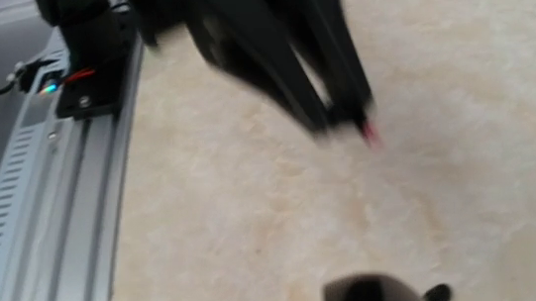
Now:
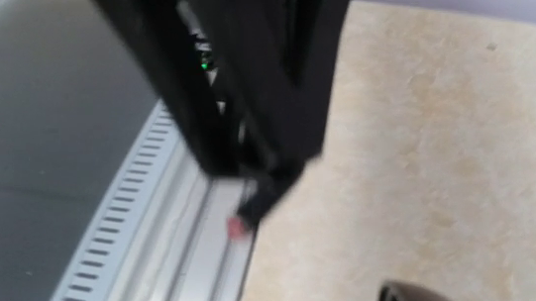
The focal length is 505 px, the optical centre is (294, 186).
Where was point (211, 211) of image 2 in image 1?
[74, 223]
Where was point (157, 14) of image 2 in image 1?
moved
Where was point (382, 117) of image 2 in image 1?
[224, 87]
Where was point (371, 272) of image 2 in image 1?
[229, 239]
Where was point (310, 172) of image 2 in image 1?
[160, 160]
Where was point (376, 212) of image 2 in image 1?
[227, 180]
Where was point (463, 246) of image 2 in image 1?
[315, 189]
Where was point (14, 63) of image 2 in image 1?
out of view
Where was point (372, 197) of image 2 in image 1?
[221, 167]
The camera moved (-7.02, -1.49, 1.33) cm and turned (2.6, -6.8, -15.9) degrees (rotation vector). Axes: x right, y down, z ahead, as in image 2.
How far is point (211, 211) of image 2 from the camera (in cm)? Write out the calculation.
In image 1: (74, 223)
Lens distortion: too large to triangulate
Depth: about 39.5 cm
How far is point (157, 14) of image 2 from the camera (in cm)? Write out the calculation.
In image 1: it moved, so can't triangulate
Depth: about 11.0 cm
